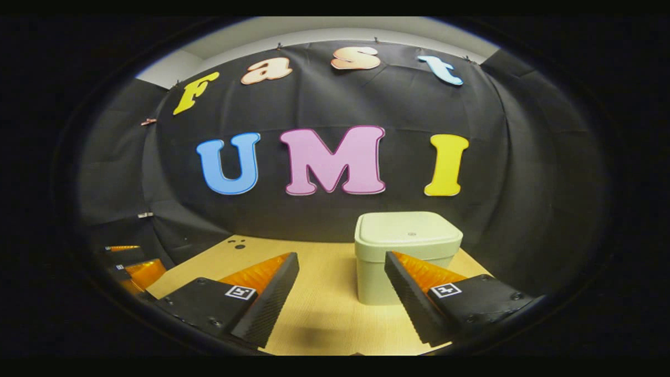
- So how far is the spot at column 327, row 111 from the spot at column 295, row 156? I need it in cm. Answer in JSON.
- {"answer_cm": 21.5}
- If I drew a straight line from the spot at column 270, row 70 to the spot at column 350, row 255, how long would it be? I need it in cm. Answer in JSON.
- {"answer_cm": 95.5}
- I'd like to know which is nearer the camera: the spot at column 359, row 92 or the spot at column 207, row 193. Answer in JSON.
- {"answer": "spot at column 359, row 92"}
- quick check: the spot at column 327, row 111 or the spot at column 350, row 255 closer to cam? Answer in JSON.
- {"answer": "spot at column 327, row 111"}
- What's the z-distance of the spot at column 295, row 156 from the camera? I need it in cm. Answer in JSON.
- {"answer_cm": 60.7}
